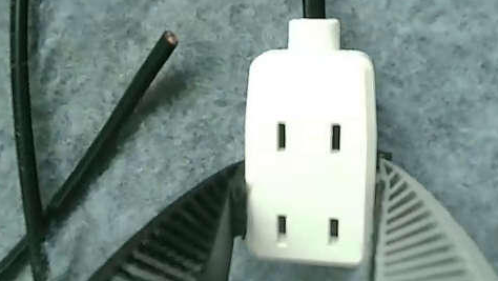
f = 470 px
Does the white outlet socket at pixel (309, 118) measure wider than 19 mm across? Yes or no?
yes

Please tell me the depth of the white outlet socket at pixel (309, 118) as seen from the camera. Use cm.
10.3 cm

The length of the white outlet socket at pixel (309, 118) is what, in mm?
54 mm

